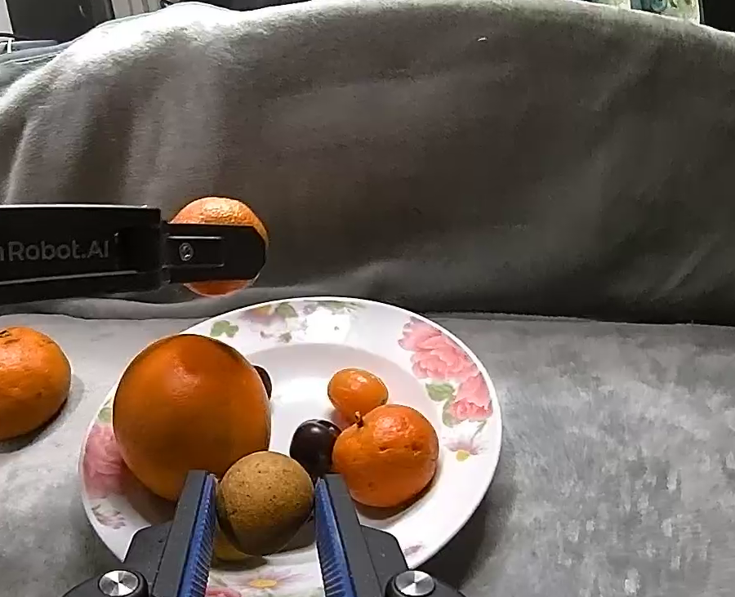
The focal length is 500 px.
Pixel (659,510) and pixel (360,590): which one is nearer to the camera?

pixel (360,590)

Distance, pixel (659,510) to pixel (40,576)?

267 mm

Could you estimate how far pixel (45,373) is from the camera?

232 mm

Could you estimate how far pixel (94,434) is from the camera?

193 mm

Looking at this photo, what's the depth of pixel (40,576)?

153 mm

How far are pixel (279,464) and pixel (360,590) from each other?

51 mm

